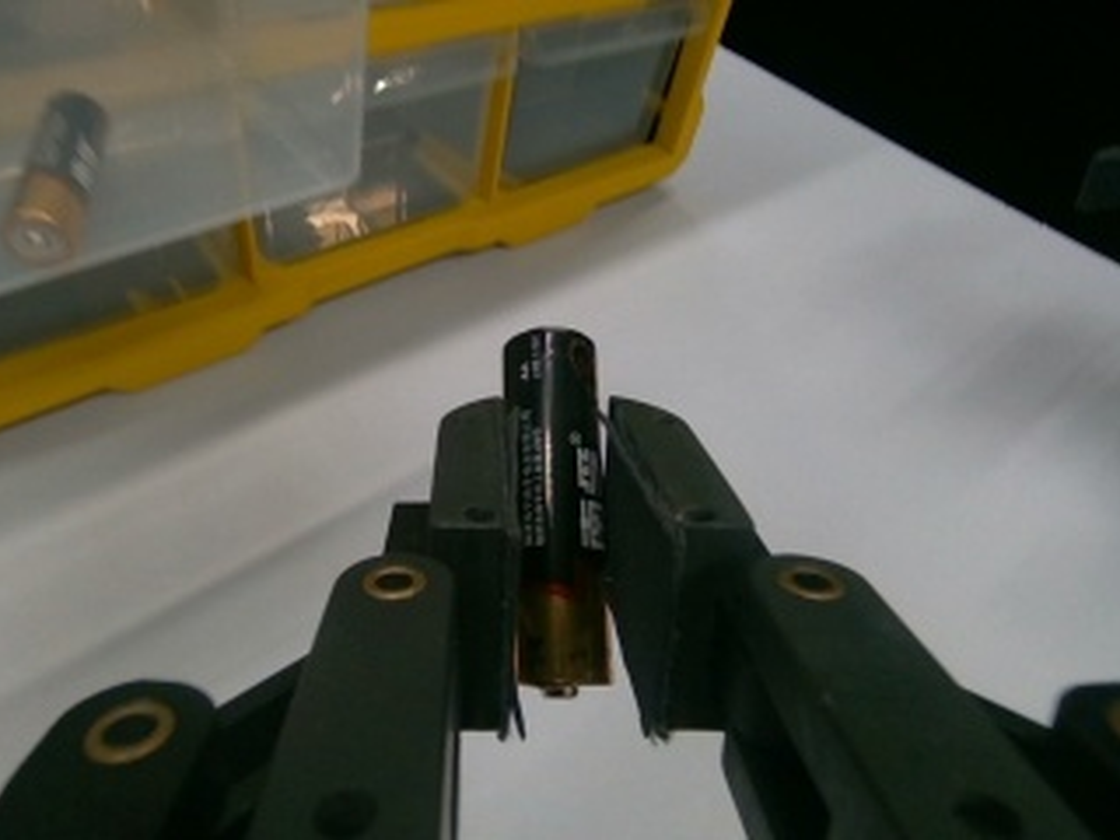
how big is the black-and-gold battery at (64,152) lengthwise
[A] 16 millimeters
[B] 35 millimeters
[B]
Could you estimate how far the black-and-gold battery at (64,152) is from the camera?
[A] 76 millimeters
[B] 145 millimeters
[B]
